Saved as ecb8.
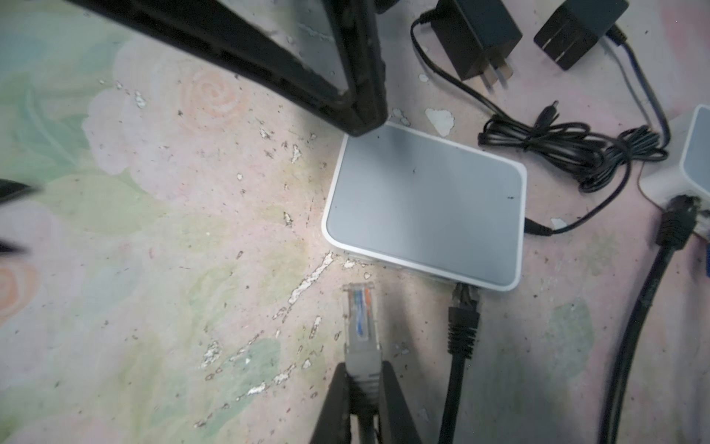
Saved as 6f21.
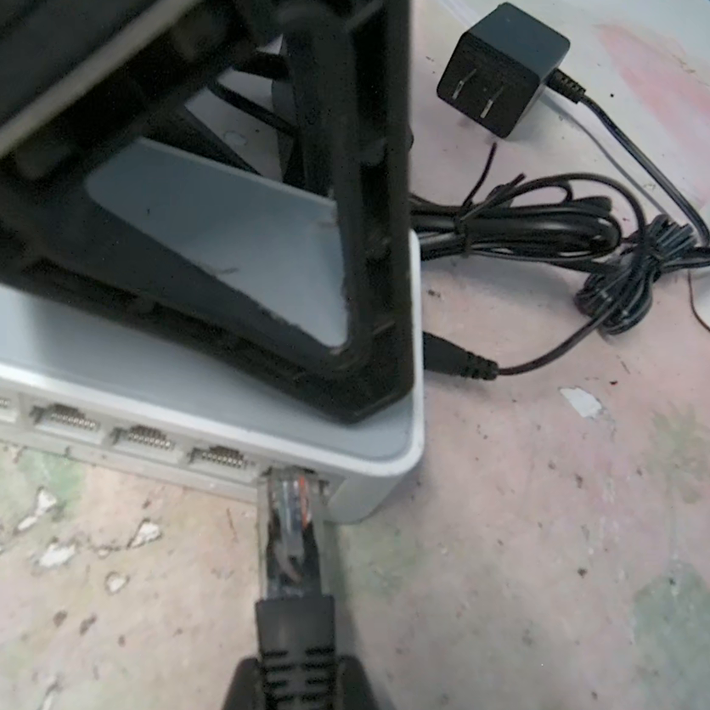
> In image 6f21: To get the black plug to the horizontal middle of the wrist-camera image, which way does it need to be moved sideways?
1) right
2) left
2
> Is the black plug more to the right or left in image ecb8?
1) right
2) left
1
